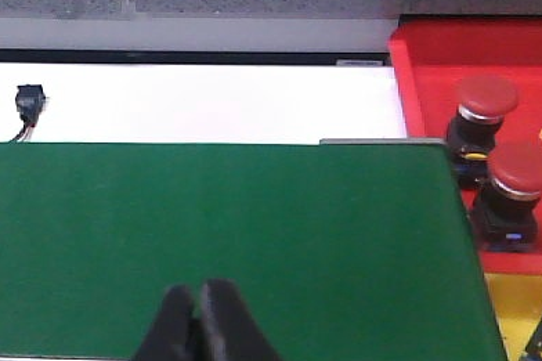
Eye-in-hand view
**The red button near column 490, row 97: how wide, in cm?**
approx. 3.5 cm

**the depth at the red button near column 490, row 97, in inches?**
approx. 16.9 in

